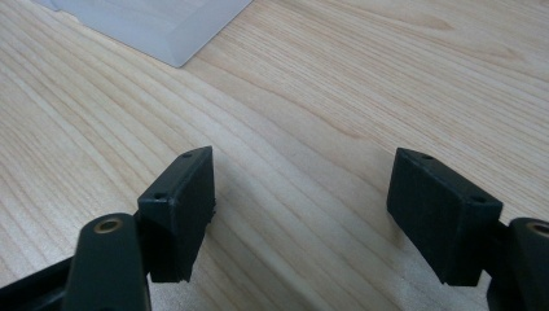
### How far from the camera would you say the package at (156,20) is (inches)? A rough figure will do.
6 inches

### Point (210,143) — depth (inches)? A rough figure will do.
5 inches

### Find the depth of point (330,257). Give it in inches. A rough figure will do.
4 inches

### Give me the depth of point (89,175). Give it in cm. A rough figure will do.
11 centimeters

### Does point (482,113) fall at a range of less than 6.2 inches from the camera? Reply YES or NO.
YES

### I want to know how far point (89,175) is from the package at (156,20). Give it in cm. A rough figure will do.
10 centimeters

